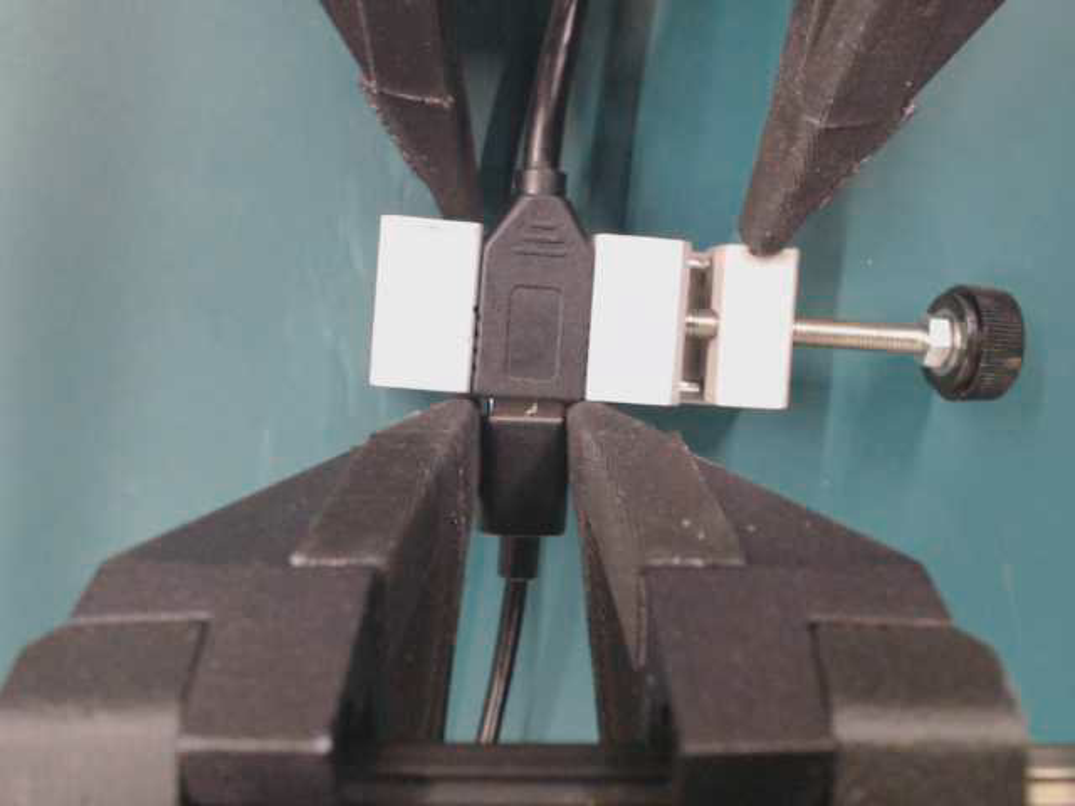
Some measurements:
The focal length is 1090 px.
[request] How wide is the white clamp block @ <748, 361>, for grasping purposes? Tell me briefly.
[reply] Around 0.4 inches across.
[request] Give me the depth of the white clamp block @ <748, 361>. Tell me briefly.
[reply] Depth: 6.3 inches.
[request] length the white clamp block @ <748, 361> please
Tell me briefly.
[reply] Around 0.9 inches, longest side.
